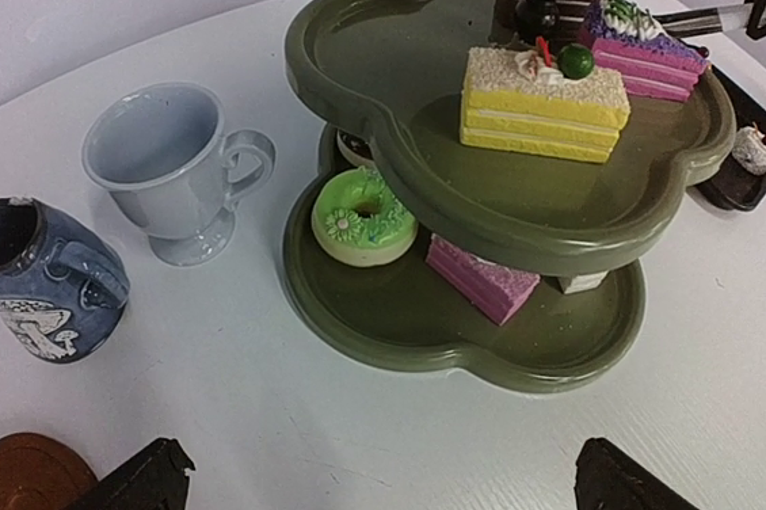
Query: Assuming x increases rightward, does the white cup have a larger x-coordinate than the image's centre pixel?
Result: no
Query: If the image is split into two equal columns numbered 0 and 1 from the right, which holds the white cup, column 1 or column 0?
Result: column 1
Query: Which is nearer to bumping into the bottom border of the picture: the white cup or the green doughnut?
Result: the green doughnut
